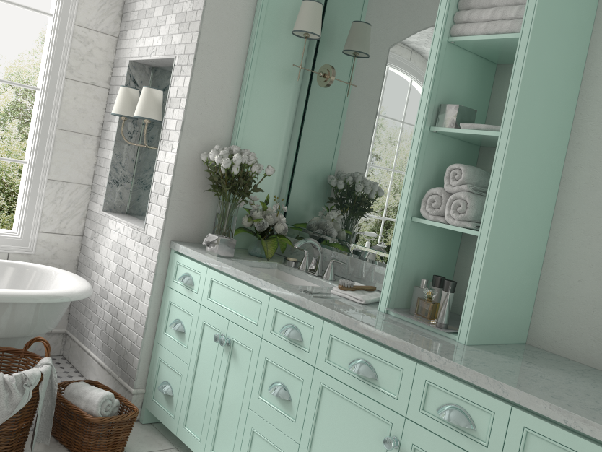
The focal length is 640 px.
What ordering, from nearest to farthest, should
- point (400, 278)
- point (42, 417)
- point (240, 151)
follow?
1. point (400, 278)
2. point (42, 417)
3. point (240, 151)

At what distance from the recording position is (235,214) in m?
3.83

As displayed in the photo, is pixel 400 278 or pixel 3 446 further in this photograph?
pixel 3 446

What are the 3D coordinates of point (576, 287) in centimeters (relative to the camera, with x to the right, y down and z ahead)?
(116, 26, 269)

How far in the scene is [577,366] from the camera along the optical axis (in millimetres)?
2576

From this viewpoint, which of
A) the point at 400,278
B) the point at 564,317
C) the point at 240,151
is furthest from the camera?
the point at 240,151

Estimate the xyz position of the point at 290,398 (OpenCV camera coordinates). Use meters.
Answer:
(-0.05, 0.78, 2.93)

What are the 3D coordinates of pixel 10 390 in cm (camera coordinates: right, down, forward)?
(-135, 77, 300)

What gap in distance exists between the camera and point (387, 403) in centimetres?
248

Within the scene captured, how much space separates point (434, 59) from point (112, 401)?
2406 mm

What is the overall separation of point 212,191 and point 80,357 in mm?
1721

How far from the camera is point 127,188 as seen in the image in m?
4.66

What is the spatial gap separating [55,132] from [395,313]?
9.62 ft

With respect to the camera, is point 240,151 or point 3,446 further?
point 240,151

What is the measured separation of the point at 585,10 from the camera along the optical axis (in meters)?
2.68

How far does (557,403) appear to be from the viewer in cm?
198

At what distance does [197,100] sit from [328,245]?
3.87ft

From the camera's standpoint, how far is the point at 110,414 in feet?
11.3

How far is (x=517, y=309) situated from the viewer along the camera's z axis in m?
2.75

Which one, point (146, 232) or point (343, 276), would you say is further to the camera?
point (146, 232)

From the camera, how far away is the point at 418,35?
11.5 ft

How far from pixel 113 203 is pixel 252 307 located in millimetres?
1864

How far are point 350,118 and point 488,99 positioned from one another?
0.97 meters
